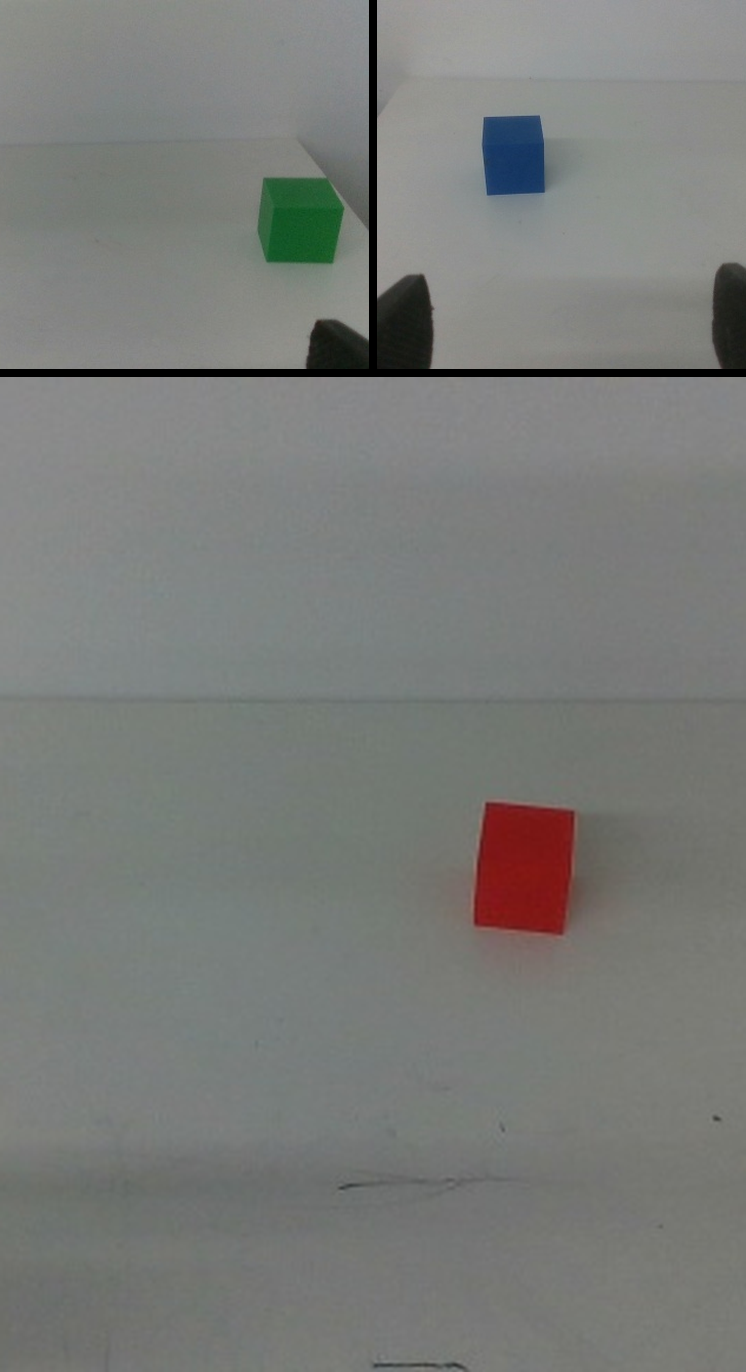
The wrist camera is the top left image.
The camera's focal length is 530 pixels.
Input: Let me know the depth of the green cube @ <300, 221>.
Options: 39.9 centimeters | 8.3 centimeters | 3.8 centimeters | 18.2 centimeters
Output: 39.9 centimeters
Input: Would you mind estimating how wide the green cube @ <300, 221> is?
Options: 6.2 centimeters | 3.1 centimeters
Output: 6.2 centimeters
